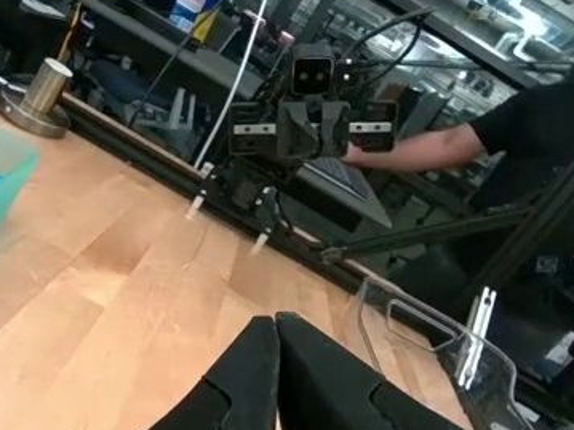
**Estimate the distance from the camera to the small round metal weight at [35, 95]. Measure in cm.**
64.4 centimetres

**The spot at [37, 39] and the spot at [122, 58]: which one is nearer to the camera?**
The spot at [122, 58]

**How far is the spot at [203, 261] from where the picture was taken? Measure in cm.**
60.0 centimetres

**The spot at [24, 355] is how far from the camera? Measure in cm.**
30.4 centimetres

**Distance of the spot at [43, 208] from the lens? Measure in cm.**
48.0 centimetres

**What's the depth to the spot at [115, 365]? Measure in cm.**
34.9 centimetres

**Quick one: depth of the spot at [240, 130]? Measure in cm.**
59.2 centimetres

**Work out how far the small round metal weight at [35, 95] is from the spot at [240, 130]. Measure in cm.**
28.5 centimetres

